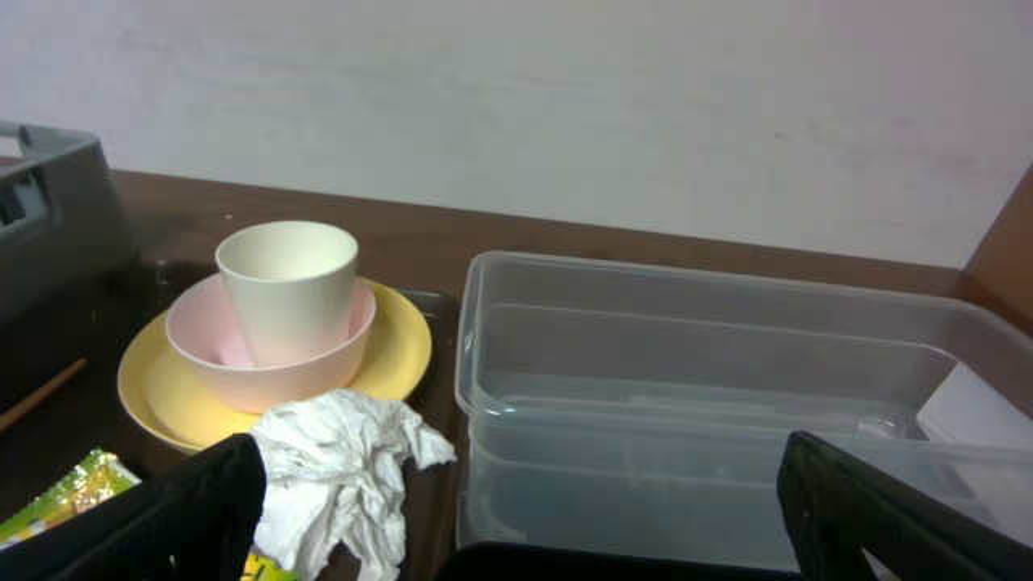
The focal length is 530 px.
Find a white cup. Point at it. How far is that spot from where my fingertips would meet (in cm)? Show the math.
Where the fingertips would meet: at (510, 480), depth ≈ 9.5 cm
White cup: at (284, 260), depth ≈ 32.2 cm
Ahead = object depth - fingertip depth = 32.2 - 9.5 = 22.7 cm
Right of the fingertips ≈ -14.0 cm
Down from the fingertips ≈ -5.2 cm
Total distance = sqrt(ahead^2 + right^2 + down^2) = sqrt(22.7^2 + (-14.0)^2 + (-5.2)^2) = 27.2 cm
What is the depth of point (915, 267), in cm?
62.3
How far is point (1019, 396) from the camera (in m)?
0.292
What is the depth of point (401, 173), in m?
0.599
